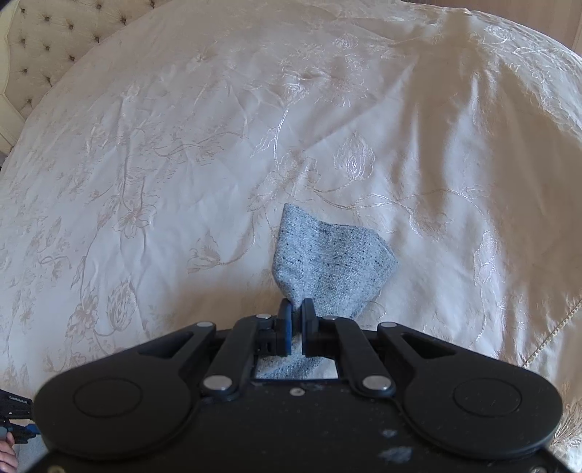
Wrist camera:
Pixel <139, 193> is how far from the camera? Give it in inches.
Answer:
Estimated at 13.7in.
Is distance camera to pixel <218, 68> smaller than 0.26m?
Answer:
no
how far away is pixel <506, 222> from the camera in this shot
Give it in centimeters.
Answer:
Pixel <506, 222> sits about 23.3cm away.
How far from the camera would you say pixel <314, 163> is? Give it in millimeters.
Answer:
That's 314mm.
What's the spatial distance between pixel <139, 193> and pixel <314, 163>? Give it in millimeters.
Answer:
Best guess: 260mm.
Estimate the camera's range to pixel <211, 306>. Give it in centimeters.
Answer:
Its depth is about 26.3cm.
